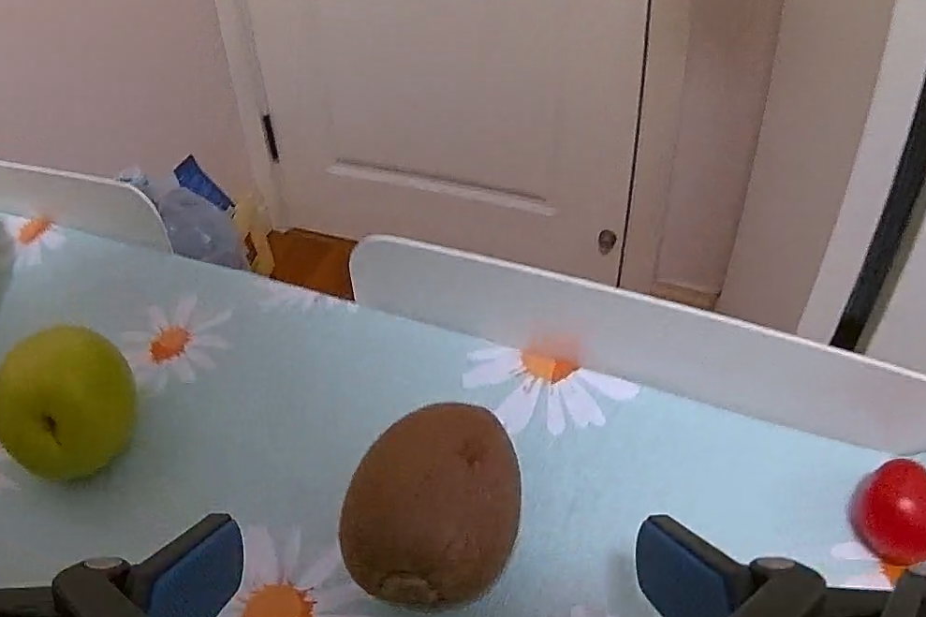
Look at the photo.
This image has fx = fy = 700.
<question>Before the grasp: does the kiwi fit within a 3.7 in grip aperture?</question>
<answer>yep</answer>
